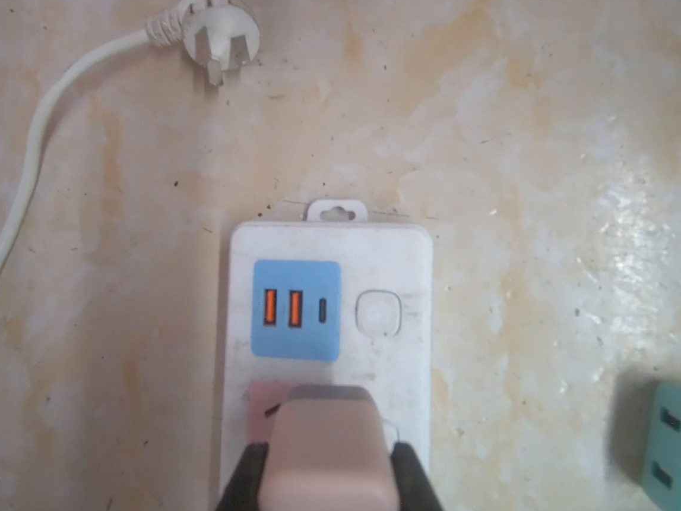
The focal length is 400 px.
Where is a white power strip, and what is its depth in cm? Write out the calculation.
Location: (338, 327)
Edges: (225, 343), (430, 346)
Size in pixels = √((430 - 225)² + (346 - 343)²) = 205 px
Actual size ≈ 7.6 cm
Depth = focal length · actual size / size in pixels = 400 · 7.6 / 205 = 14.8 cm
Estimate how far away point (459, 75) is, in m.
0.17
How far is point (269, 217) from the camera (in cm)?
18.5
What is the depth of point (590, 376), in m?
0.15
